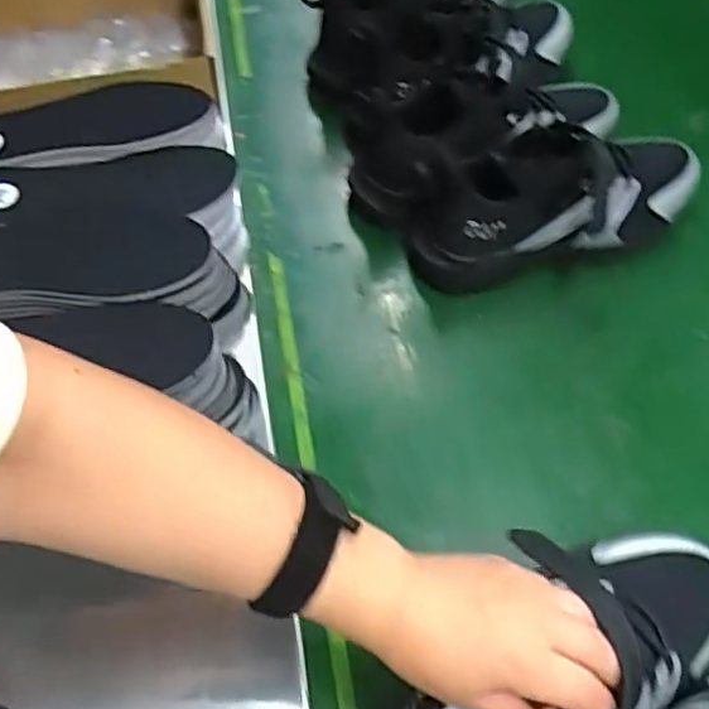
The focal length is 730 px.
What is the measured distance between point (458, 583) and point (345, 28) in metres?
0.50

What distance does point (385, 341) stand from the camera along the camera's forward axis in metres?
0.58

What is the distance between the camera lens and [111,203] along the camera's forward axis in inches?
20.11

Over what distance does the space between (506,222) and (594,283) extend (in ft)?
0.32

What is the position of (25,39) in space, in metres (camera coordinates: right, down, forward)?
(-0.311, -0.298, 0.673)

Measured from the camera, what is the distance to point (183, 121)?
1.744 ft

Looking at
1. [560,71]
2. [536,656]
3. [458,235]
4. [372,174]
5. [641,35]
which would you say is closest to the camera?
[536,656]

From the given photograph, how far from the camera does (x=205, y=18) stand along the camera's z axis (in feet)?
2.31

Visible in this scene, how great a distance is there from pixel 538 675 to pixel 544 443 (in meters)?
0.24

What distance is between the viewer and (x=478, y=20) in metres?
0.67

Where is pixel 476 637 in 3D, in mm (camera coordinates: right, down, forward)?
(54, 126, 330)

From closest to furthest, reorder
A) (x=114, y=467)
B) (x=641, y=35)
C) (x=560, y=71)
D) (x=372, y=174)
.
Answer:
(x=114, y=467), (x=372, y=174), (x=560, y=71), (x=641, y=35)

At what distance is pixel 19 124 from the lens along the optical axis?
1.738 feet

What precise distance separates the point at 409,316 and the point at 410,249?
5.4cm

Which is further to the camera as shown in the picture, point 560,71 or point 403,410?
point 560,71

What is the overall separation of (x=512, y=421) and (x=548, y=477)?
0.155 ft

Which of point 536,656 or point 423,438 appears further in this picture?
point 423,438

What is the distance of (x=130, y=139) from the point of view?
1.722ft

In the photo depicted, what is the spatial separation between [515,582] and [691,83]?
0.59 m

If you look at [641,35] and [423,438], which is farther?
[641,35]

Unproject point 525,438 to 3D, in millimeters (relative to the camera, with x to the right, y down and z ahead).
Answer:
(128, 63, 552)

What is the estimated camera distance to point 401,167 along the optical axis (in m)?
0.59

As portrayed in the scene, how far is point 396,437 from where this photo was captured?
22.09 inches
